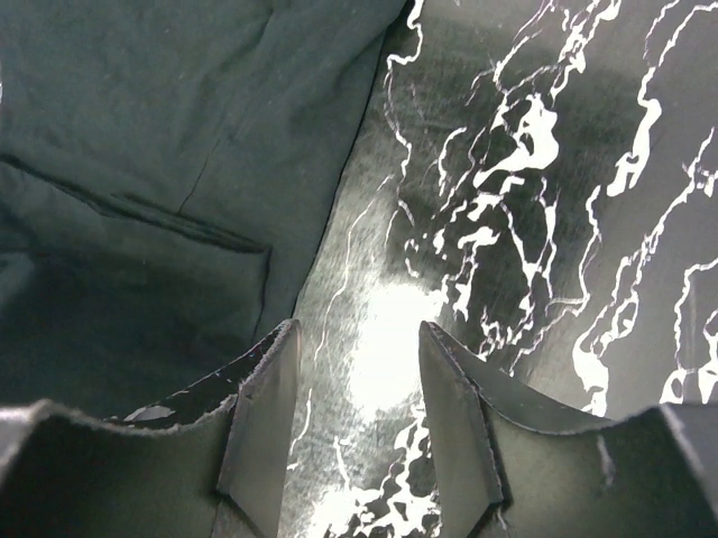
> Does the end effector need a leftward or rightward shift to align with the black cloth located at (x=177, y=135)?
left
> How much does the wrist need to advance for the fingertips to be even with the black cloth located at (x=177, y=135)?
approximately 182mm
